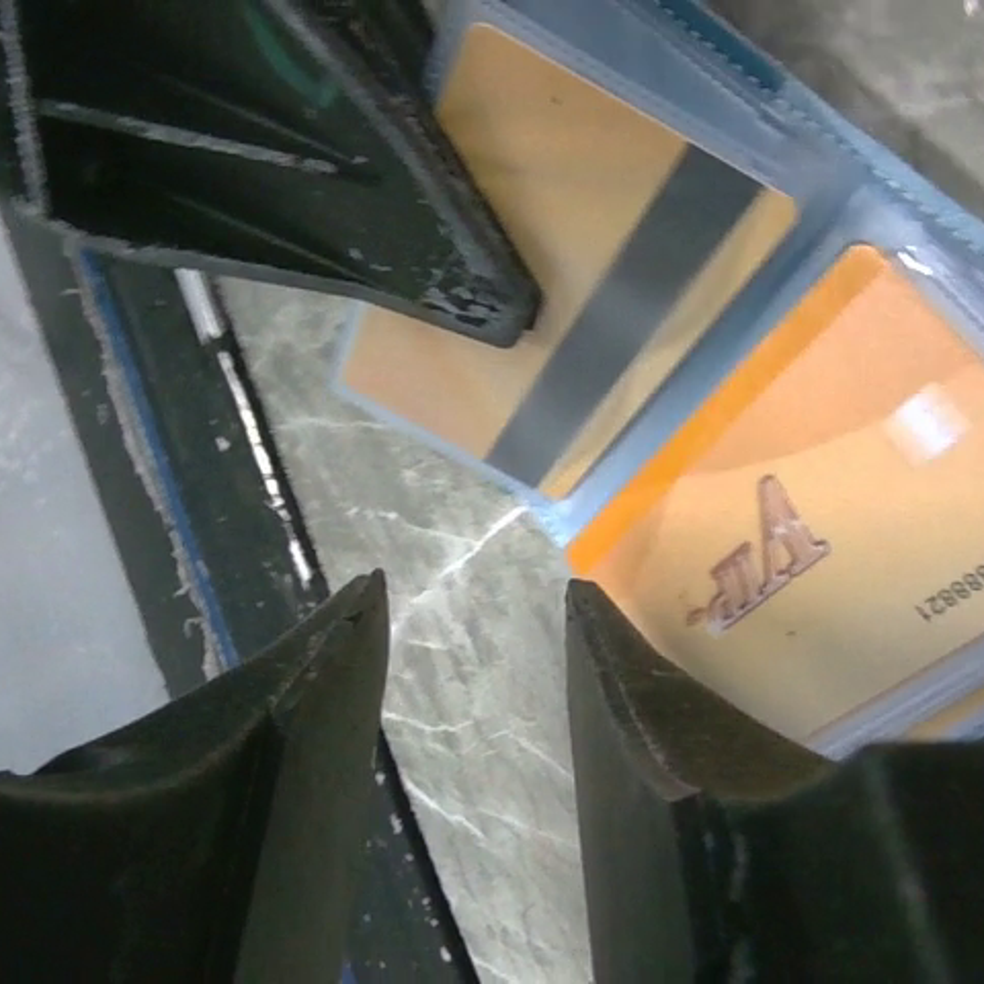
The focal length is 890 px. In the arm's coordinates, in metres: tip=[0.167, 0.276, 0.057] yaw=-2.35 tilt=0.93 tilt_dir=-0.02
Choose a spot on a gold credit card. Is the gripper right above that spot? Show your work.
Gold credit card: pixel (862, 511)
Going straight down, the gripper lands at: (597, 551)
Error right in the picture ~ 0.050 m
Error up in the picture ~ 0.018 m
Picture right, in the arm's axes = (cos(yaw), sin(yaw)) = (cos(-2.35), sin(-2.35)) = (-0.703, -0.711)
Picture up, in the arm's axes = (-sin(yaw), cos(yaw)) = (0.711, -0.703)
Move = error right * picture right + error up * picture up = 0.050 * (-0.703, -0.711) + 0.018 * (0.711, -0.703) = (-0.022, -0.048) m
Goal = tip + move = (0.167, 0.276) + (-0.022, -0.048) = (0.145, 0.228) m
Distance to move = sqrt((-0.022)**2 + (-0.048)**2) = 0.053 m
Lined up (within 0.02 m)? 0.053 >= 0.02, so no
